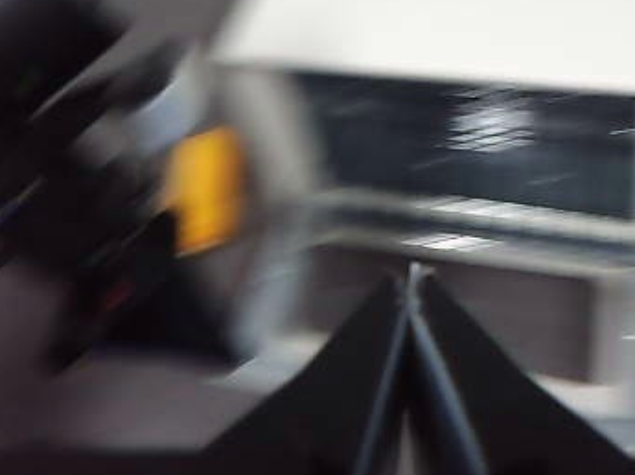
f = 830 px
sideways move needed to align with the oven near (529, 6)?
right by 7.5 cm
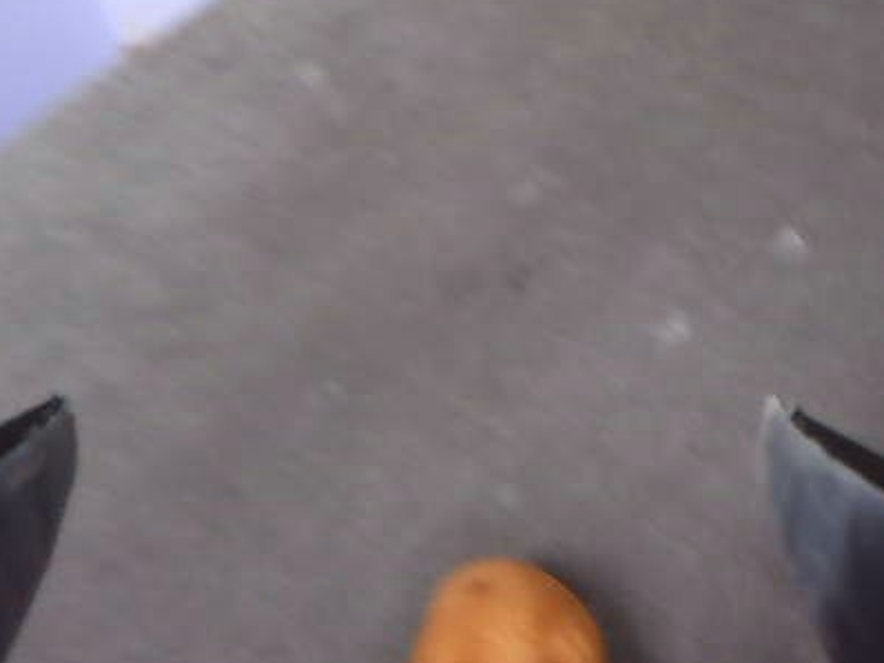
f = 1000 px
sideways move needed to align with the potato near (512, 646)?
right by 2.3 cm
